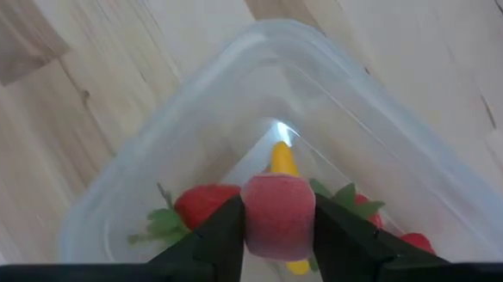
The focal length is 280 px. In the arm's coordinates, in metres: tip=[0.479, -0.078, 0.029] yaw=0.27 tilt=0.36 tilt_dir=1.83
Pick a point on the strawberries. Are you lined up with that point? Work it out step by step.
Strawberries: at (203, 205)
Where the gripper would land: (276, 203)
Offset right in the picture ≈ -0.031 m
Offset up in the picture ≈ -0.002 m
Picture right, in the arm's axes = (cos(yaw), sin(yaw)) = (cos(0.27), sin(0.27)) = (0.964, 0.267)
Picture up, in the arm's axes = (-sin(yaw), cos(yaw)) = (-0.267, 0.964)
Move = offset right · picture right + offset up · picture up = -0.031 · (0.964, 0.267) + (-0.002) · (-0.267, 0.964) = (-0.029, -0.010) m
Target = tip + move = (0.479, -0.078) + (-0.029, -0.010) = (0.450, -0.088) m
Length of the move = √((-0.029)² + (-0.010)²) = 0.031 m
Lined up (within 0.02 m)? 0.031 ≥ 0.02, so no
